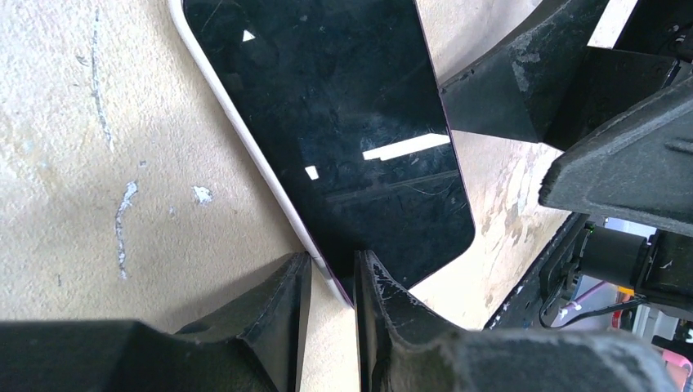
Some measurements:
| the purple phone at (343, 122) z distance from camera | 13 centimeters. |
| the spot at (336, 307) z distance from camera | 18 centimeters. |
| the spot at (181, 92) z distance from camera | 11 centimeters. |
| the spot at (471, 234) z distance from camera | 17 centimeters. |
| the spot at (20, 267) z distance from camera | 9 centimeters. |
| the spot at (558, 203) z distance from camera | 10 centimeters. |
